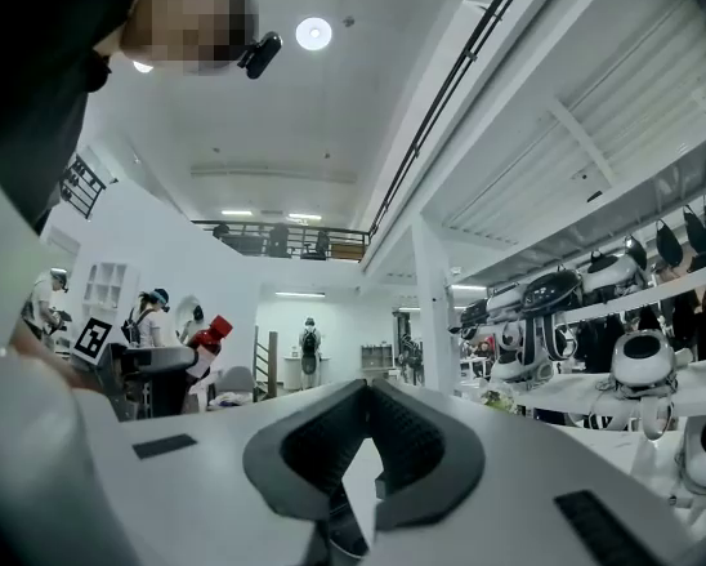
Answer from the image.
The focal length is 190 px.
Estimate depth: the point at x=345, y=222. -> 6775 mm
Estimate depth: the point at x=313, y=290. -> 4998 mm
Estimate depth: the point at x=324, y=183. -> 5398 mm
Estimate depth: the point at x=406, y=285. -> 4398 mm
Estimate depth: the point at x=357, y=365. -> 4573 mm
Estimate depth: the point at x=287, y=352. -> 4448 mm
